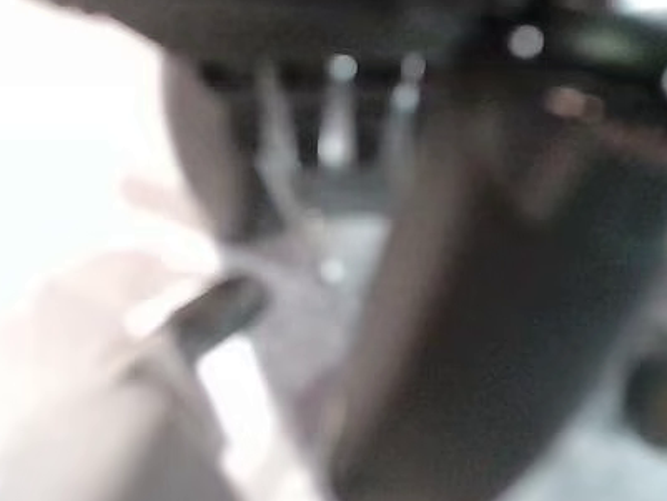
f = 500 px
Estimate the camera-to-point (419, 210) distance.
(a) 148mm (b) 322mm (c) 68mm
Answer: c
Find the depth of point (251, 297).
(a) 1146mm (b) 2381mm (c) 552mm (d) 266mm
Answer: c
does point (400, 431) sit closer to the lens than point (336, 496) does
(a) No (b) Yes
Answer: b
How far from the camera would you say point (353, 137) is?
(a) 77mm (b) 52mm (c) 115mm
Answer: c
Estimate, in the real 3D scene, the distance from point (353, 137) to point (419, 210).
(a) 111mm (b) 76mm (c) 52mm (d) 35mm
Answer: c
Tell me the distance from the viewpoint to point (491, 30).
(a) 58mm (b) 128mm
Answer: a
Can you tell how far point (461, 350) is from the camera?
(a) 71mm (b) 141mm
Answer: a
